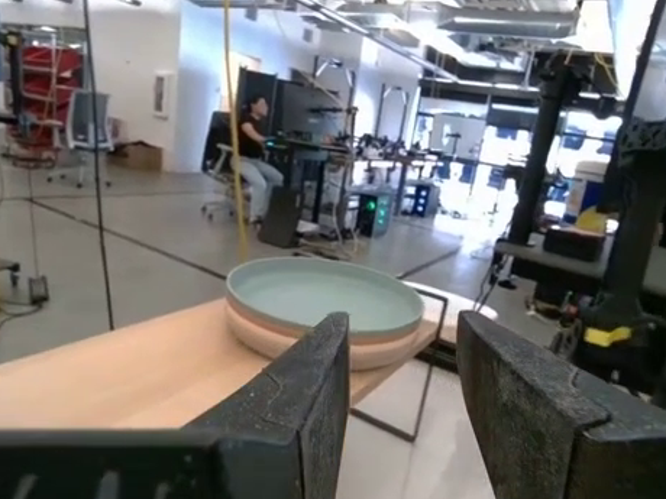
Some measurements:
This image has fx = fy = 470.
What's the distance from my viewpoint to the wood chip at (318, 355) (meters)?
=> not visible
